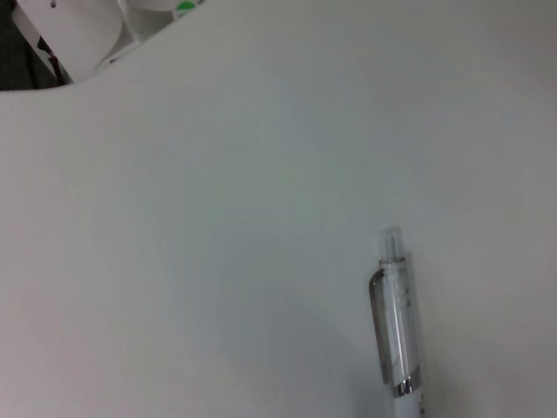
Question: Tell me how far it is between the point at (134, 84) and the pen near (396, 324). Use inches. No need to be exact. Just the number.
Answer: 6

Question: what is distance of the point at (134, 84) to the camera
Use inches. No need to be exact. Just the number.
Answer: 9

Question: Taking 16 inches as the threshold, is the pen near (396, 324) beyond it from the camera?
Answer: no

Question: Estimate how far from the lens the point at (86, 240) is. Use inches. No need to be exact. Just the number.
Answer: 8

